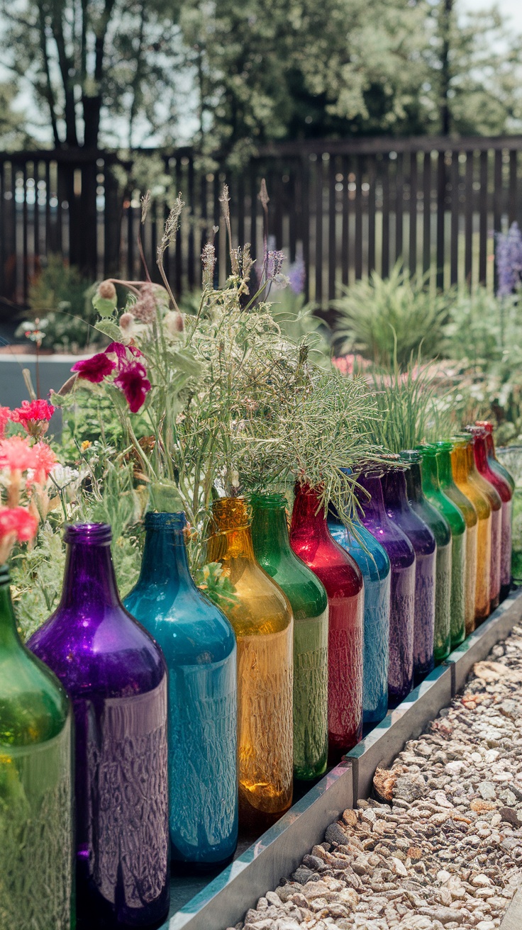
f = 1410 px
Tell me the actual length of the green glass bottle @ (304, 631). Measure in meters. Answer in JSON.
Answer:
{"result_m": 0.29}
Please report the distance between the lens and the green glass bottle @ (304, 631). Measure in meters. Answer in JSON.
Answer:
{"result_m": 1.46}
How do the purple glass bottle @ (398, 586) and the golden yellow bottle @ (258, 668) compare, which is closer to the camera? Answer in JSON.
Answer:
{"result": "golden yellow bottle"}
